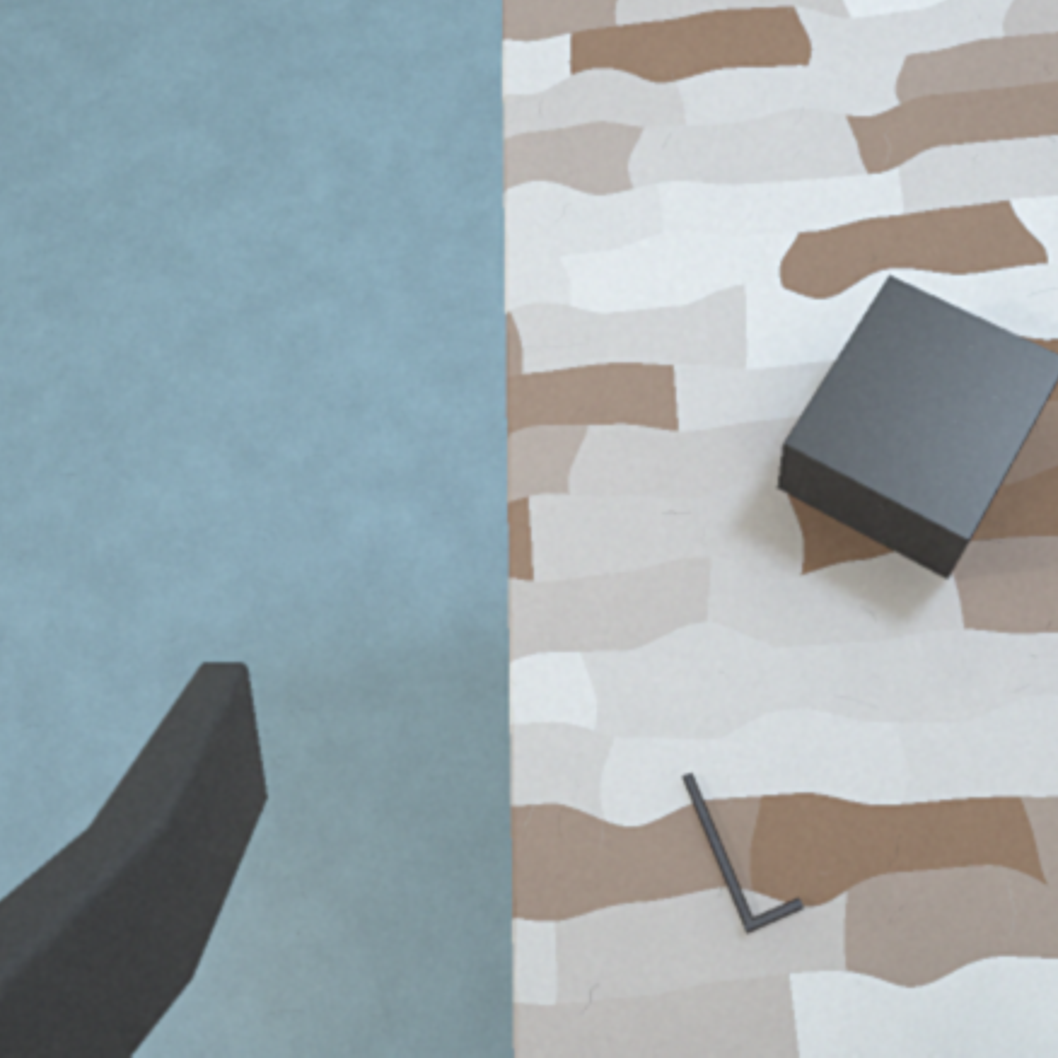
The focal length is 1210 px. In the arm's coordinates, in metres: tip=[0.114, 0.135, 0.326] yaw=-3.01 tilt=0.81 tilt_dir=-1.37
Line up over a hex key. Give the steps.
Hex key: pixel (728, 870)
Where the gripper would land if lowered vertically: (710, 907)
Gap right in the picture ≈ 0.008 m
Gap up in the picture ≈ 0.013 m
Picture right, in the arm's axes = (cos(yaw), sin(yaw)) = (cos(-3.01), sin(-3.01)) = (-0.991, -0.131)
Picture up, in the arm's axes = (-sin(yaw), cos(yaw)) = (0.131, -0.991)
Move = gap right × picture right + gap up × picture up = 0.008 × (-0.991, -0.131) + 0.013 × (0.131, -0.991) = (-0.006, -0.014) m
Target = tip + move = (0.114, 0.135) + (-0.006, -0.014) = (0.108, 0.121) m
Distance to move = √((-0.006)² + (-0.014)²) = 0.015 m
Lined up before the move (within 0.02 m)? 0.015 < 0.02, so yes
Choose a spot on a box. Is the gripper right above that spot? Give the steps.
Box: pixel (919, 423)
Where the gripper would land if lowered vertically: (710, 907)
Gap right in the picture ≈ 0.094 m
Gap up in the picture ≈ 0.183 m
Picture right, in the arm's axes = (cos(yaw), sin(yaw)) = (cos(-3.01), sin(-3.01)) = (-0.991, -0.131)
Picture up, in the arm's axes = (-sin(yaw), cos(yaw)) = (0.131, -0.991)
Move = gap right × picture right + gap up × picture up = 0.094 × (-0.991, -0.131) + 0.183 × (0.131, -0.991) = (-0.069, -0.194) m
Target = tip + move = (0.114, 0.135) + (-0.069, -0.194) = (0.045, -0.059) m
Distance to move = √((-0.069)² + (-0.194)²) = 0.206 m
Lined up (within 0.02 m)? 0.206 ≥ 0.02, so no
